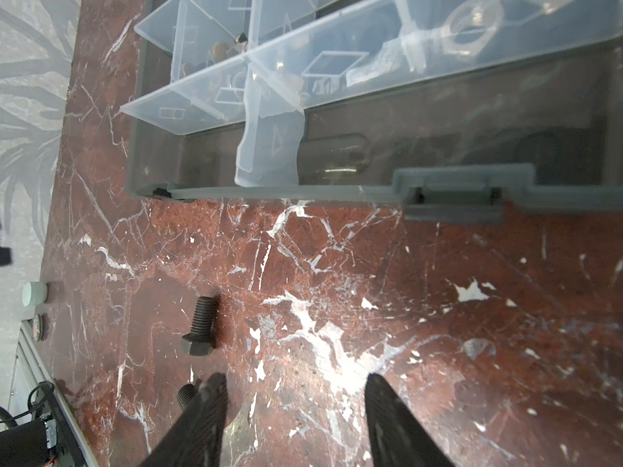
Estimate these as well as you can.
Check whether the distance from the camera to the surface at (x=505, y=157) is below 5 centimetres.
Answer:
No
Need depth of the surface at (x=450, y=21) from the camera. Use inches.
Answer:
4.1 inches
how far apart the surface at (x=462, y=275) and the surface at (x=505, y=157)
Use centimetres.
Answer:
5.3 centimetres
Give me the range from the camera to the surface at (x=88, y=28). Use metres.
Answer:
0.447 metres
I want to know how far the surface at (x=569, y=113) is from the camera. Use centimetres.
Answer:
11.6 centimetres
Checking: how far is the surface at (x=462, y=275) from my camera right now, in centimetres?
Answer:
13.1 centimetres
